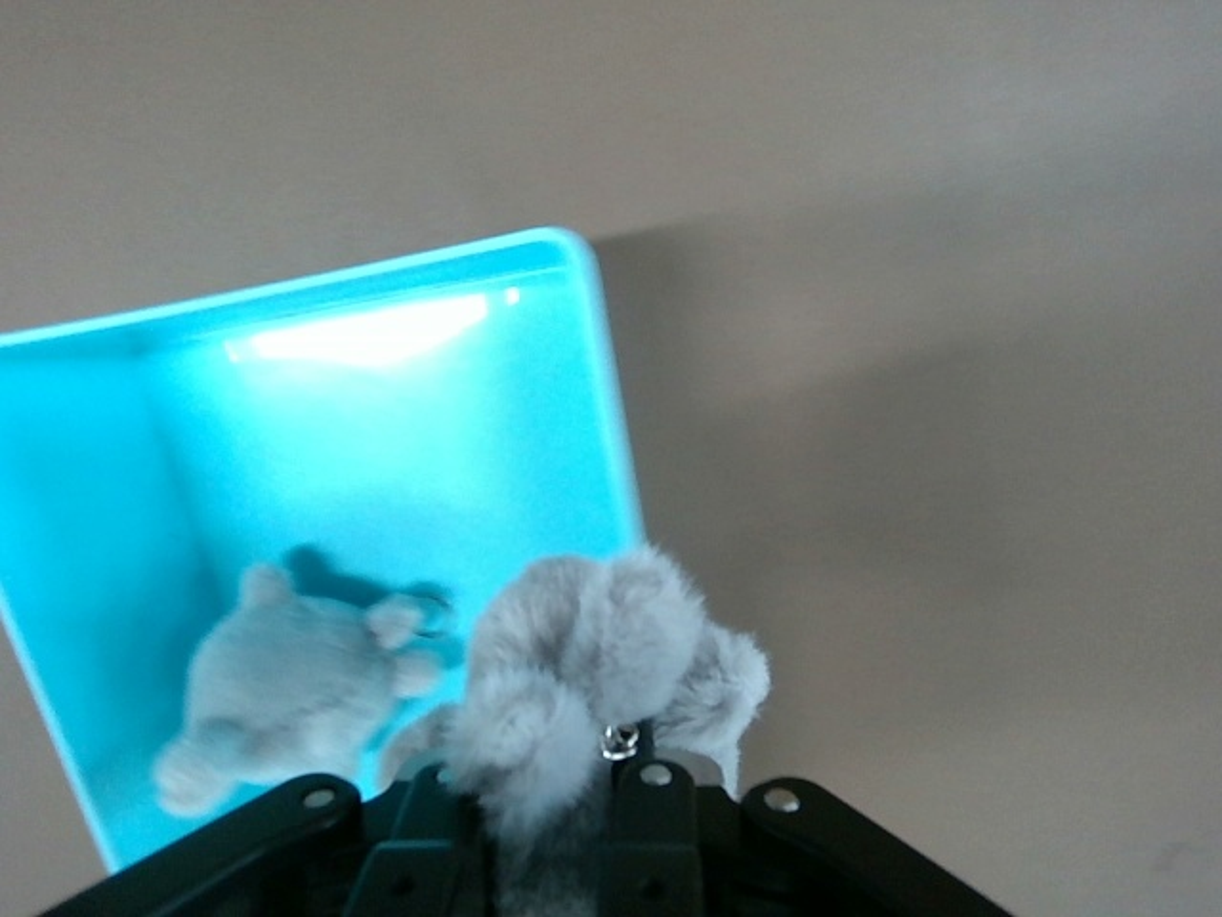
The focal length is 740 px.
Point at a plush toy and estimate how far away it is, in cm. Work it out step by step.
Pixel: (298, 677)
Edges: (189, 669), (372, 735)
Size in the image = √((372 - 189)² + (735 - 669)²) = 195 px
Physical size ≈ 8.7 cm
Depth = focal length · physical size / size in the image = 740 · 8.7 / 195 = 33.0 cm
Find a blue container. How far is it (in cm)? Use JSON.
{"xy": [405, 415], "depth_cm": 35.4}
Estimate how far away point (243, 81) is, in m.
0.320
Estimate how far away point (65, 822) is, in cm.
41.9
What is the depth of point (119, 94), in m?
0.323
